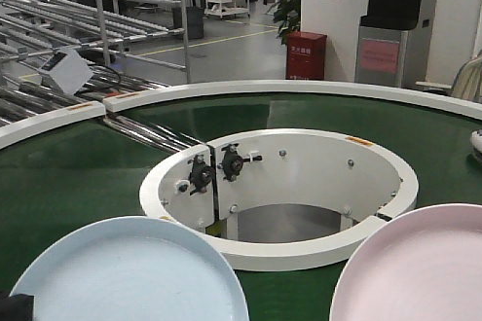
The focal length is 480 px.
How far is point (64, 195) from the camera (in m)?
1.109
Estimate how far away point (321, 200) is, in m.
1.412
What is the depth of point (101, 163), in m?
1.262
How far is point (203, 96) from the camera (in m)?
1.773
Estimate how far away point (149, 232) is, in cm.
40.2
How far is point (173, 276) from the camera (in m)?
0.395
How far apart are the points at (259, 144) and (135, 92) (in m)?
0.606
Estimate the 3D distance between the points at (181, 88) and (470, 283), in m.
1.545
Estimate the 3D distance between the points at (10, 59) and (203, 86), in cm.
96.0
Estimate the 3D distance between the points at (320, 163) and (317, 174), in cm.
3.7
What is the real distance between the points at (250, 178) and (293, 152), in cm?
14.5
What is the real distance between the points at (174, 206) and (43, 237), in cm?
31.8
